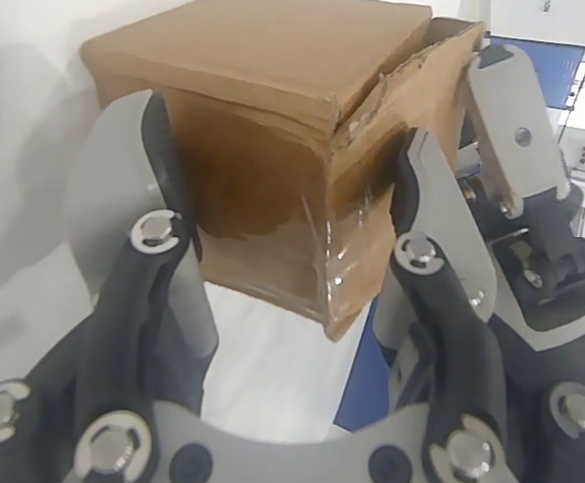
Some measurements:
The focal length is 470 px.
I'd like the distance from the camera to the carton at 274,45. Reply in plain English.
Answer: Seen from the camera, the carton at 274,45 lies at a depth of 120 mm.
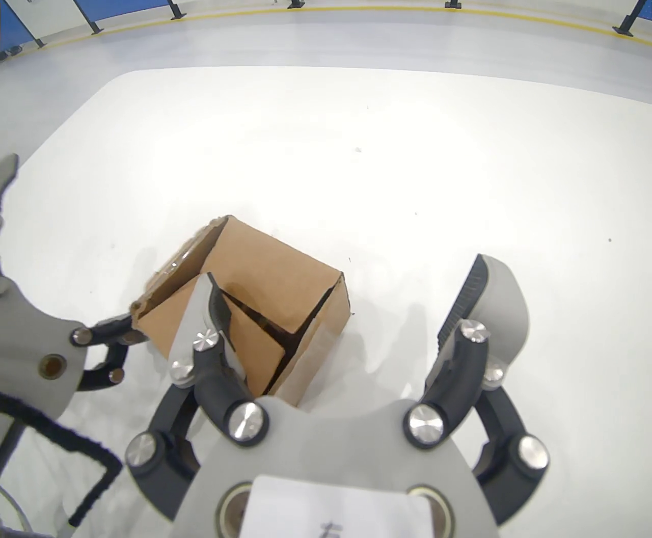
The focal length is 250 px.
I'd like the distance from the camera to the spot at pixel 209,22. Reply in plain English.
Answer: Seen from the camera, the spot at pixel 209,22 lies at a depth of 2348 mm.
